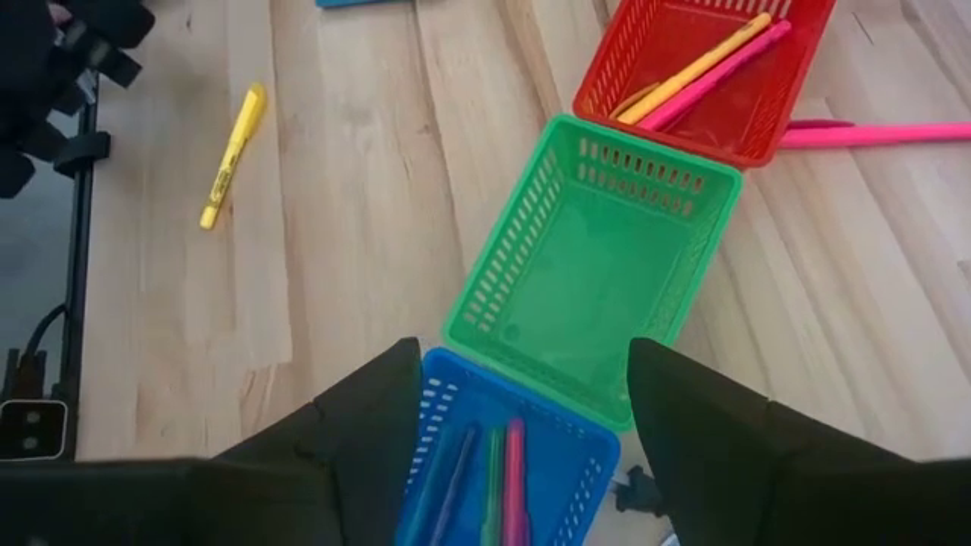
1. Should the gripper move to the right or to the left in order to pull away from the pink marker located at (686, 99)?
left
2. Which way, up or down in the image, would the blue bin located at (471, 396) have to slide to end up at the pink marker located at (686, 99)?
up
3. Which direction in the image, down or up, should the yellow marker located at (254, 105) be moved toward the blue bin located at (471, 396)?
down
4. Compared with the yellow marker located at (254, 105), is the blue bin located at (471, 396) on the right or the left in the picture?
right
